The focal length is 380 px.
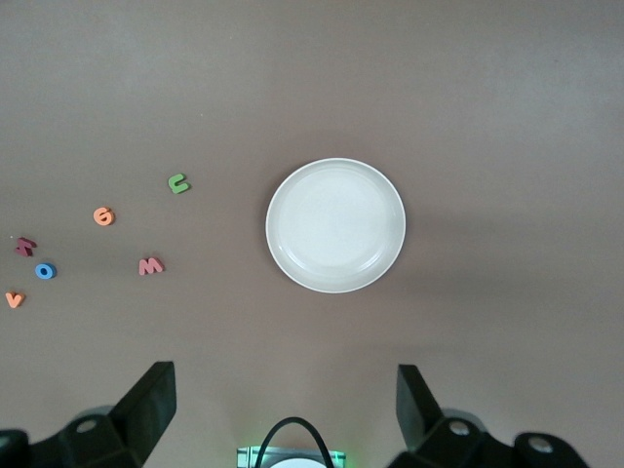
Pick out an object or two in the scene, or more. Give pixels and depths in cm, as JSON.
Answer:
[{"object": "beige plate", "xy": [336, 224], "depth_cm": 55.6}]

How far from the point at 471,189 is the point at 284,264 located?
0.294 metres

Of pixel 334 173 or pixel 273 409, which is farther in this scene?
pixel 273 409

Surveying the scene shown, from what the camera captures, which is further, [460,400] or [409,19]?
[460,400]

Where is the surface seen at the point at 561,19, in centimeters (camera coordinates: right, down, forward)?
(31.9, -28.1, 48.4)

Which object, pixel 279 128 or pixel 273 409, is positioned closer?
pixel 279 128

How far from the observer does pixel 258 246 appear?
0.567m

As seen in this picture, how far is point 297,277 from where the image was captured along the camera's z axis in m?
0.566

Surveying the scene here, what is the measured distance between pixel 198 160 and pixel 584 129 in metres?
0.544

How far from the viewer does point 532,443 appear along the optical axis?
0.096 meters

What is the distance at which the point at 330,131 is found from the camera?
520 millimetres

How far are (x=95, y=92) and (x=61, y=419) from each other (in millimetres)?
554

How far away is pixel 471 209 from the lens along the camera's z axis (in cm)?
55.4

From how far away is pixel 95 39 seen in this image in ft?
1.585

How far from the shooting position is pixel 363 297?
0.592 meters

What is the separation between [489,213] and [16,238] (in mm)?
705

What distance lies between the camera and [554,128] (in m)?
0.523

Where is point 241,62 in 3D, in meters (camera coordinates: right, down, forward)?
(-0.096, -0.227, 0.494)
